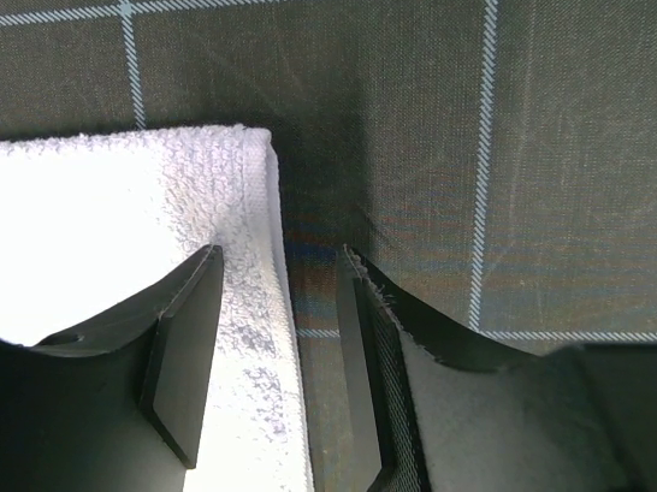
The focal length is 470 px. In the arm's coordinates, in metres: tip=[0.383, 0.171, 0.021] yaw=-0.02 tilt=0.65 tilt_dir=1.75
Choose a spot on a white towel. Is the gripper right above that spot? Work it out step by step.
White towel: pixel (31, 236)
Going straight down, the gripper lands at: (277, 259)
Error right in the picture ≈ -0.083 m
Error up in the picture ≈ 0.004 m
Picture right, in the arm's axes = (cos(yaw), sin(yaw)) = (cos(-0.02), sin(-0.02)) = (1.000, -0.020)
Picture up, in the arm's axes = (-sin(yaw), cos(yaw)) = (0.020, 1.000)
Move = error right * picture right + error up * picture up = -0.083 * (1.000, -0.020) + 0.004 * (0.020, 1.000) = (-0.083, 0.006) m
New position = tip + move = (0.383, 0.171) + (-0.083, 0.006) = (0.300, 0.177) m
Distance to move = sqrt((-0.083)^2 + 0.006^2) = 0.083 m
Lined up (within 0.02 m)? 0.083 >= 0.02, so no
